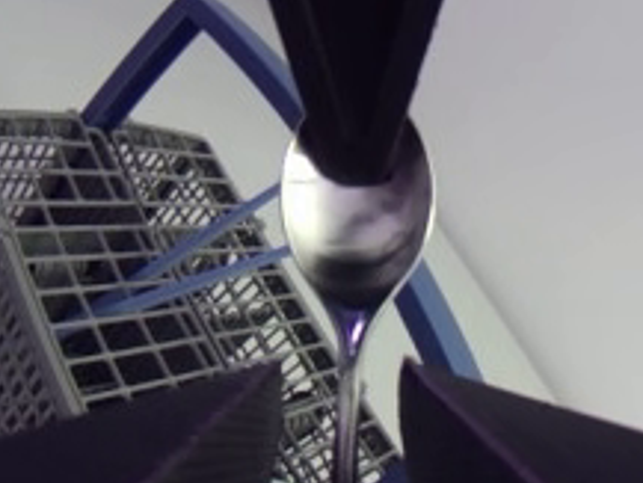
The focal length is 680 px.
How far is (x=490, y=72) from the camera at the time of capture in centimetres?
81.4

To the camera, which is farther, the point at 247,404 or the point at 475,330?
the point at 475,330

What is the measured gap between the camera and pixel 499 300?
31.85 inches

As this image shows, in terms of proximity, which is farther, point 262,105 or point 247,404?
point 262,105

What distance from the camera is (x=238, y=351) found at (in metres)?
0.28

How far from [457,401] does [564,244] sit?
0.73 m

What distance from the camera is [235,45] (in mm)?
254

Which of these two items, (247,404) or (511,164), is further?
(511,164)

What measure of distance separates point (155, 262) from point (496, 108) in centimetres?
63.6

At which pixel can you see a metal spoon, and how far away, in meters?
(354,232), 0.119 meters

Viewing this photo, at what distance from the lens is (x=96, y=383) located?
0.23 metres

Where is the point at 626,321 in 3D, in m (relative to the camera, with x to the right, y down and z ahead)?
(0.346, 0.095, 0.710)

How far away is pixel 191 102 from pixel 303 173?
547 mm

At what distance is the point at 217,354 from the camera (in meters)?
0.27

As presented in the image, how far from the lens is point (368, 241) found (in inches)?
4.67

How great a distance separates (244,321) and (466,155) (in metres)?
0.60

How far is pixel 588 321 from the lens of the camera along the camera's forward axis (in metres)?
0.74

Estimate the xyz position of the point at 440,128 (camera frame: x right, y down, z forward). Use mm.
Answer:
(154, -146, 861)
